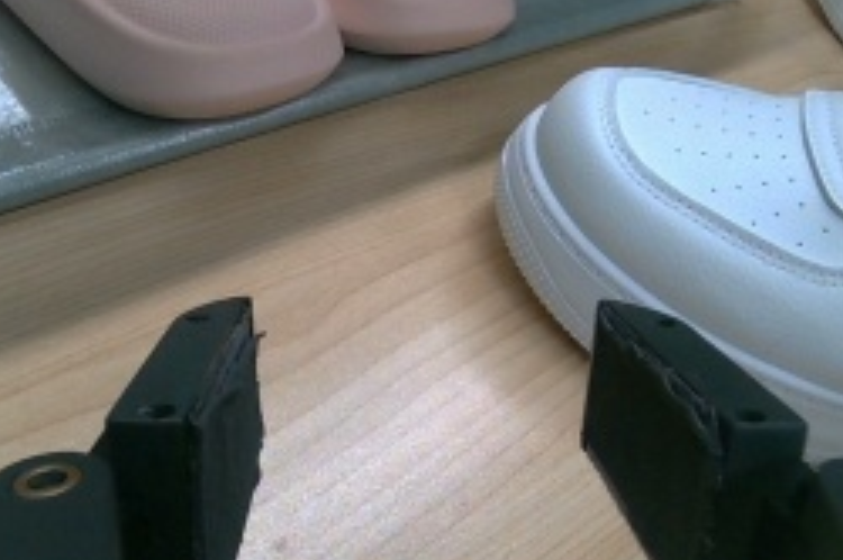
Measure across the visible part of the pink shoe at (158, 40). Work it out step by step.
True size ≈ 9.3 cm
Edge pixels: (42, 40), (338, 40)
Size in the image = 338 - 42 = 296 px
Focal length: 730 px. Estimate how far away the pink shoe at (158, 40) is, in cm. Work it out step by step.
Depth = focal length · true size / size in the image = 730 · 9.3 / 296 = 22.9 cm
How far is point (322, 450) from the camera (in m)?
0.186
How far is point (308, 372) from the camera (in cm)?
19.9
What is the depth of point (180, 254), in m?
0.211
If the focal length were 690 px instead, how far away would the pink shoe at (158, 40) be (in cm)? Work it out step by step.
Depth = focal length · true size / size in the image = 690 · 9.3 / 296 = 21.7 cm
